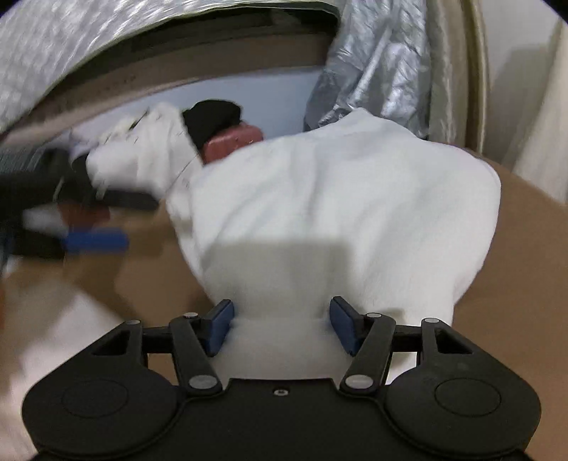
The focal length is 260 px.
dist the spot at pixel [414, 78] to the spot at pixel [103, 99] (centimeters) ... 95.7
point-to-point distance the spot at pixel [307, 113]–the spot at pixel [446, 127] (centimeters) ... 50.6
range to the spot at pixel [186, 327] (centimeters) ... 9.0
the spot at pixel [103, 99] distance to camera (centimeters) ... 54.7
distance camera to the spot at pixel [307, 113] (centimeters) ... 74.4
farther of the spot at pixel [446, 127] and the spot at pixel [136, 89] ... spot at pixel [446, 127]
